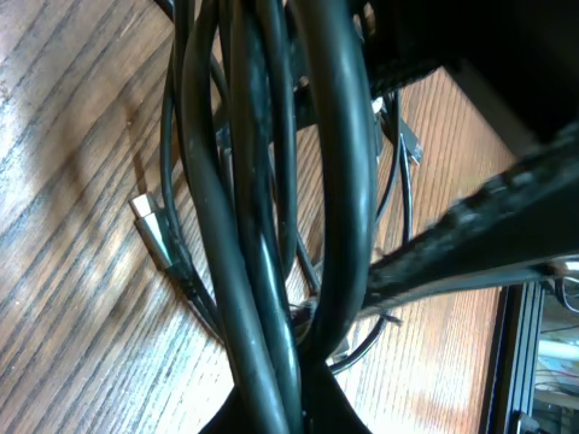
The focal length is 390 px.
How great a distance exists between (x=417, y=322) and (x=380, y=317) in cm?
4.6

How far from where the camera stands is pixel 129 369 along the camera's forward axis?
13.9 centimetres

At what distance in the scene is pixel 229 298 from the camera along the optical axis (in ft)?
0.20

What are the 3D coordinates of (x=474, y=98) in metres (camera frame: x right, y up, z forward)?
(0.057, 0.037, 0.120)

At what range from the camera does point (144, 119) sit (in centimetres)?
14.8

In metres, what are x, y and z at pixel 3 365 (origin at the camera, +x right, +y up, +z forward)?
(-0.084, -0.044, 0.115)

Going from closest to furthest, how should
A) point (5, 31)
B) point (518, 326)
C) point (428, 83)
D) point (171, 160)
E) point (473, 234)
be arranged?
point (473, 234), point (5, 31), point (171, 160), point (428, 83), point (518, 326)

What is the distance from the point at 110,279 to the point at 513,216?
12.5 centimetres

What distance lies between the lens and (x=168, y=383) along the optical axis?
0.15 m

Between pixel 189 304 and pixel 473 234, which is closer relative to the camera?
pixel 473 234

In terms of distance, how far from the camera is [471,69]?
4.36 inches

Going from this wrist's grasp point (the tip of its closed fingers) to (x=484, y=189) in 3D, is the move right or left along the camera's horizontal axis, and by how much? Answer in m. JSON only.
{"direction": "right", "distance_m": 0.032}

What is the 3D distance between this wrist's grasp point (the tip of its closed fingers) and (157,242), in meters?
0.07

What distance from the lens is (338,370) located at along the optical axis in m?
0.21

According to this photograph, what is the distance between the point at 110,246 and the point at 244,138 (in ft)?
0.31

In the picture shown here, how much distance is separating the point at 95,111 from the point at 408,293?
4.77 inches

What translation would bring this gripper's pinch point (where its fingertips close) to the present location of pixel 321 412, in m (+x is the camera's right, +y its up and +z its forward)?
(0.005, 0.004, -0.036)

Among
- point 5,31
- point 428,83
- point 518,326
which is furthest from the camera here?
point 518,326

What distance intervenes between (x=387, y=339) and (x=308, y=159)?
124 millimetres

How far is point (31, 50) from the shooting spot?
0.409 feet

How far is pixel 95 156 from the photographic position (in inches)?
5.34

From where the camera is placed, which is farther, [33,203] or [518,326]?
[518,326]

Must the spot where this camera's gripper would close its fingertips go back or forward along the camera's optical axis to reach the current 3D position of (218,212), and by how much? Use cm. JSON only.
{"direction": "back", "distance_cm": 3.1}

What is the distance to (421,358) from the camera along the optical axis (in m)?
0.27

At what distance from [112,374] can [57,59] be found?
10.8 cm

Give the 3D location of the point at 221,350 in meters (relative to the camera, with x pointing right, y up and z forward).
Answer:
(-0.029, -0.056, 0.164)

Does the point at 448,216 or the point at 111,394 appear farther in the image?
the point at 111,394
